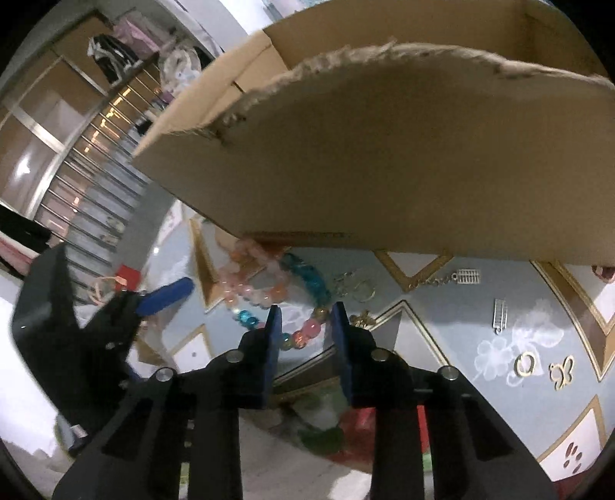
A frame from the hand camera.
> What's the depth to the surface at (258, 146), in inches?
~2.8 inches
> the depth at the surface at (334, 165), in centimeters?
~7.2 centimeters
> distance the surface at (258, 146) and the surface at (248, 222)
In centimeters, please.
~7.6 centimeters
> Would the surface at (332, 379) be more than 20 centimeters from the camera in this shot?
nope
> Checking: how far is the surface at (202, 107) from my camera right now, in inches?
~5.3 inches
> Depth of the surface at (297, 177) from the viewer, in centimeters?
~8.3 centimeters
